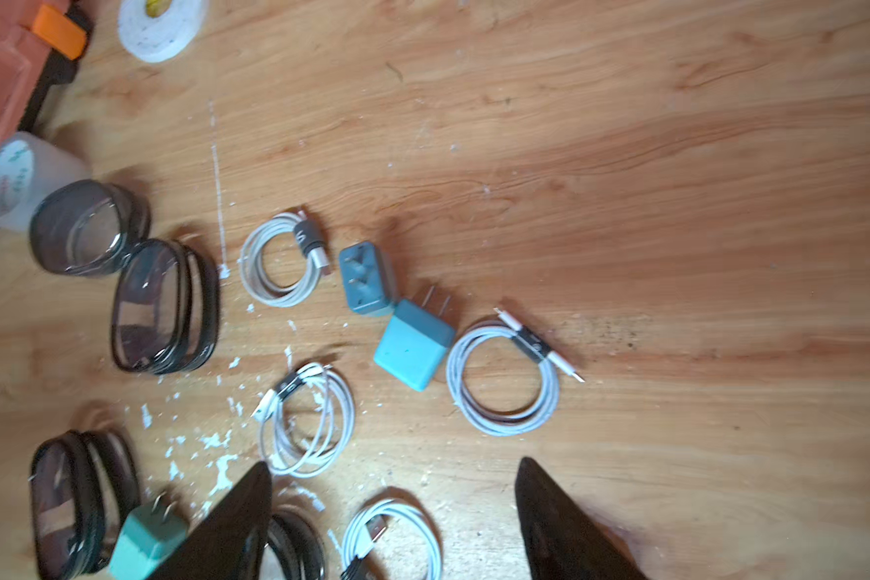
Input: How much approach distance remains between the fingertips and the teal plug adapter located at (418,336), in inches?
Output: 4.6 inches.
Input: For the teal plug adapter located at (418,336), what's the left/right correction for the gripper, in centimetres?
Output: 1.3 centimetres right.
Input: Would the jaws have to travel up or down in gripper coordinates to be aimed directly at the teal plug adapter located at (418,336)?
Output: Down.
